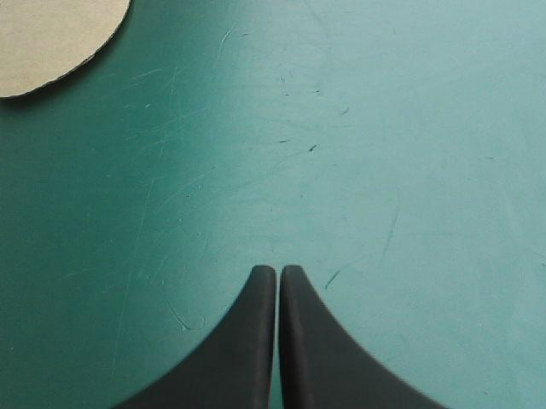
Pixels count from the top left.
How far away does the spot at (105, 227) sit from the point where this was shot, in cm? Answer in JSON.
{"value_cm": 23.5}
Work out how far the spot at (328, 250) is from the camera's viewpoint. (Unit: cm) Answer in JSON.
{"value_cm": 22.4}
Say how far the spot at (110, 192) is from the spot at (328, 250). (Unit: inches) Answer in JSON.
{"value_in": 5.0}
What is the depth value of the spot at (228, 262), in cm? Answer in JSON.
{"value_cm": 22.4}
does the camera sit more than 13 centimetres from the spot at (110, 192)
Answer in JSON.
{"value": true}
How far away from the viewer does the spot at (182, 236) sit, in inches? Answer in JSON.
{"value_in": 9.1}
